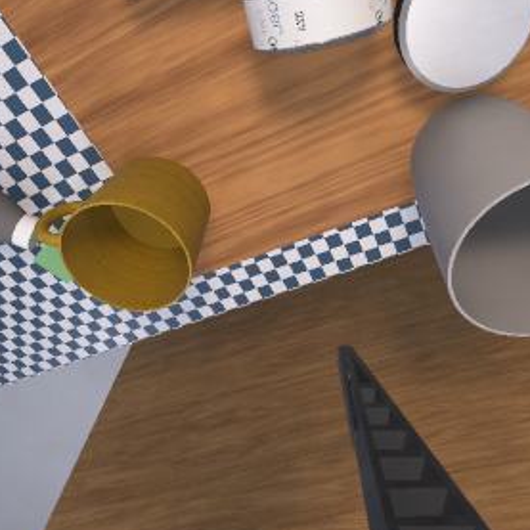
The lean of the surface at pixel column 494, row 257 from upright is 2 degrees.
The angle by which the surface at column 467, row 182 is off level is 90 degrees.
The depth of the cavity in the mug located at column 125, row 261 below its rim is 3in.
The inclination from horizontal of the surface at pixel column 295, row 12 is 15 degrees.
